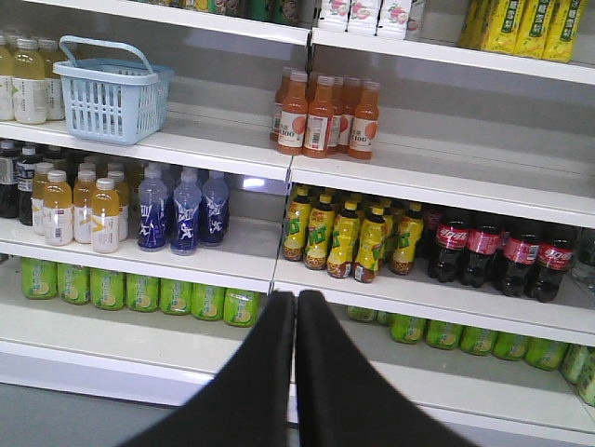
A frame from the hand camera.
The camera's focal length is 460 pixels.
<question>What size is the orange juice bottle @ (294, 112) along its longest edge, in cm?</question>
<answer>19.9 centimeters.</answer>
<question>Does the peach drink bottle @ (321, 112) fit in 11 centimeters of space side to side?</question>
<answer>Yes.</answer>
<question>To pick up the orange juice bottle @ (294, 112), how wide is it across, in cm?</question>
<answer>5.9 centimeters.</answer>
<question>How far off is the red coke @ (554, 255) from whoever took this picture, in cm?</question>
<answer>118.4 centimeters.</answer>
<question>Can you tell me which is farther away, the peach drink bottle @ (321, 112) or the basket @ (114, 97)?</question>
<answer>The peach drink bottle.</answer>
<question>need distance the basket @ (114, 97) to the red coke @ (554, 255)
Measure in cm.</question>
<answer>111.7 centimeters.</answer>
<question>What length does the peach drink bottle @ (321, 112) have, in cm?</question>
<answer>19.5 centimeters.</answer>
